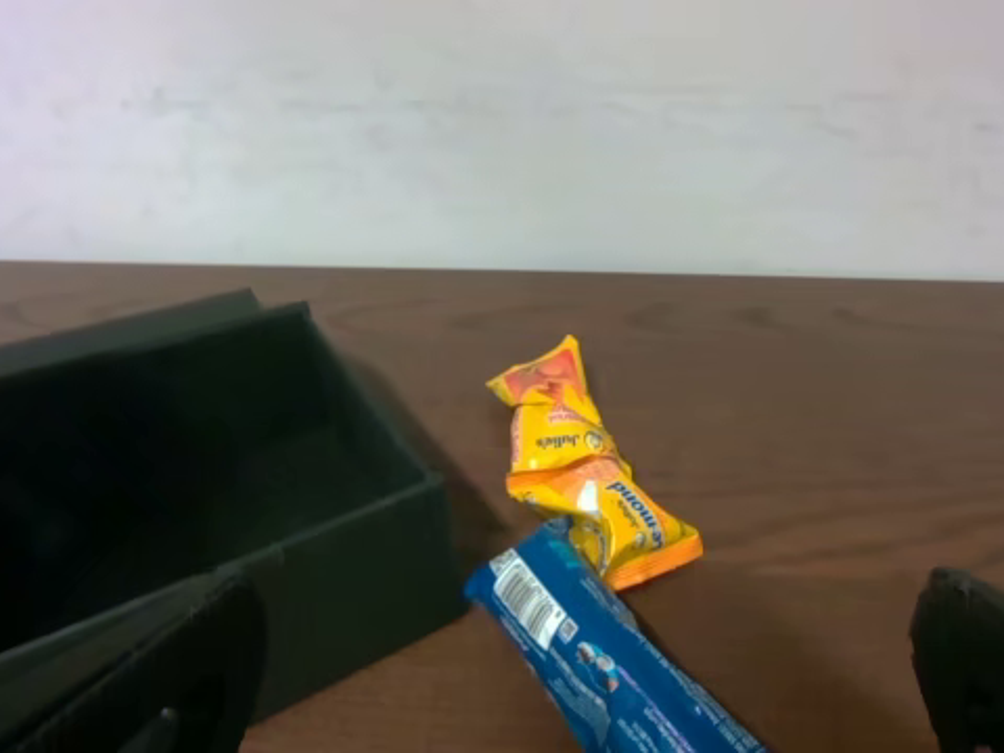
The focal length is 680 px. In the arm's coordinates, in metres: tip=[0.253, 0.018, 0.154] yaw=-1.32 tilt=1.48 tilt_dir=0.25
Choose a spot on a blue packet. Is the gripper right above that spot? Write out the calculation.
Blue packet: at (634, 708)
Going straight down, the gripper lands: below the picture
Gap right in the picture ≈ 0.014 m
Gap up in the picture ≈ 0.071 m
Picture right, in the arm's axes = (cos(yaw), sin(yaw)) = (cos(-1.32), sin(-1.32)) = (0.248, -0.969)
Picture up, in the arm's axes = (-sin(yaw), cos(yaw)) = (0.969, 0.248)
Move = gap right × picture right + gap up × picture up = 0.014 × (0.248, -0.969) + 0.071 × (0.969, 0.248) = (0.072, 0.004) m
Target = tip + move = (0.253, 0.018) + (0.072, 0.004) = (0.325, 0.022) m
Length of the move = √(0.072² + 0.004²) = 0.072 m
Lined up (within 0.02 m)? 0.072 ≥ 0.02, so no
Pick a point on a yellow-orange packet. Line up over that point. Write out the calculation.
Yellow-orange packet: at (569, 480)
Going straight down, the gripper lands: below the picture
Gap right in the picture ≈ -0.009 m
Gap up in the picture ≈ 0.187 m
Picture right, in the arm's axes = (cos(yaw), sin(yaw)) = (cos(-1.32), sin(-1.32)) = (0.248, -0.969)
Picture up, in the arm's axes = (-sin(yaw), cos(yaw)) = (0.969, 0.248)
Move = gap right × picture right + gap up × picture up = -0.009 × (0.248, -0.969) + 0.187 × (0.969, 0.248) = (0.179, 0.055) m
Target = tip + move = (0.253, 0.018) + (0.179, 0.055) = (0.432, 0.073) m
Length of the move = √(0.179² + 0.055²) = 0.187 m
Lined up before the move (within 0.02 m)? 0.187 ≥ 0.02, so no
